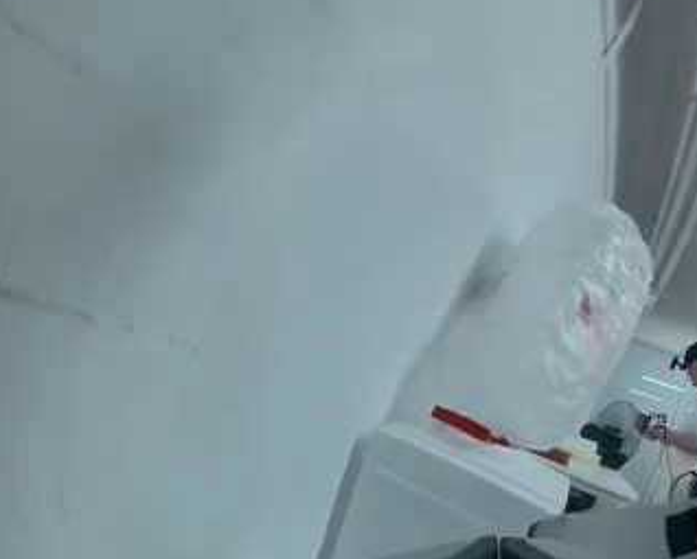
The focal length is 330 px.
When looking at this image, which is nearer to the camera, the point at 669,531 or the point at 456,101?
the point at 669,531

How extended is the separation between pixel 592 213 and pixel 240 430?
1.976 ft

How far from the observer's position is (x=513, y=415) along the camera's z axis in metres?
0.38

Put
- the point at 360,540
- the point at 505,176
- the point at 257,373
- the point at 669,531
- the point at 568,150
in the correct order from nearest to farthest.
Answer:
the point at 669,531, the point at 257,373, the point at 360,540, the point at 505,176, the point at 568,150

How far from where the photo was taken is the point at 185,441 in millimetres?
247

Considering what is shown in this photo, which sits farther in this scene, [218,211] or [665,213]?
[665,213]

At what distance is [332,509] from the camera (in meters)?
0.38

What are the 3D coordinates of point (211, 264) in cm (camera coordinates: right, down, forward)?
(-9.6, -1.3, 25.1)

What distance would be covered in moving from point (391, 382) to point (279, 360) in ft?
0.61

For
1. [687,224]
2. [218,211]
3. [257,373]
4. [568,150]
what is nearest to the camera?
[218,211]

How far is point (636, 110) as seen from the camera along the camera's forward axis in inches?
57.61

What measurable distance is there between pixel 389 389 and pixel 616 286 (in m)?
0.38

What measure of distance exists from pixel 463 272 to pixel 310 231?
0.973 feet

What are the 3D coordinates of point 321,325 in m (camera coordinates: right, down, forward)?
(-0.027, 0.043, 0.335)

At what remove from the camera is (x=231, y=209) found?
254mm

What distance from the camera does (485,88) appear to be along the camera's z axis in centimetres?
44.3

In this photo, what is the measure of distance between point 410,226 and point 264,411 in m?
0.26

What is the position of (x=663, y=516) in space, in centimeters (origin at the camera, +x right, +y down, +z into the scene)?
(12.5, 9.4, 7.0)

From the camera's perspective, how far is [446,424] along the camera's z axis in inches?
16.75

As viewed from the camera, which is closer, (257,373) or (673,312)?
(257,373)

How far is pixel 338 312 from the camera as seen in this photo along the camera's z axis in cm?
34.9

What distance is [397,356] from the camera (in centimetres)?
43.4

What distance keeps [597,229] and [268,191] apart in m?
0.49
